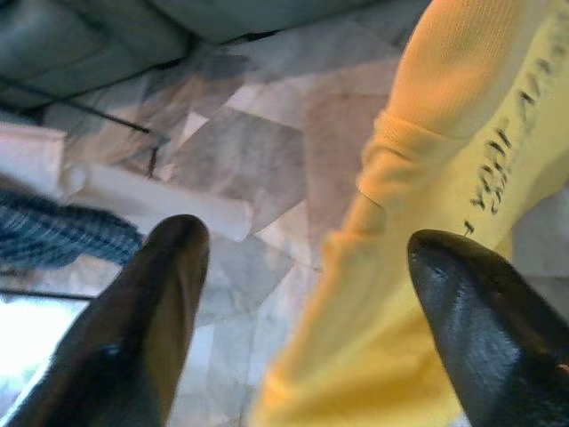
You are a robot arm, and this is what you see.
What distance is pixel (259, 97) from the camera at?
Approximately 105.6 cm
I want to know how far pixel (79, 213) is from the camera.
Approximately 51.6 cm
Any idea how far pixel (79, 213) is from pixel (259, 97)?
Approximately 67.6 cm
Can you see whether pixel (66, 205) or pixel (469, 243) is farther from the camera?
Pixel (66, 205)
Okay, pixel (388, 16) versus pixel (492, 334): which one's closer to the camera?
Pixel (492, 334)
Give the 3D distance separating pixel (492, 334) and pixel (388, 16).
Approximately 101.5 cm
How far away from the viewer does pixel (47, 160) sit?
Approximately 46.3 cm
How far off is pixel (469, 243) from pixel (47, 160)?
Approximately 52.5 cm
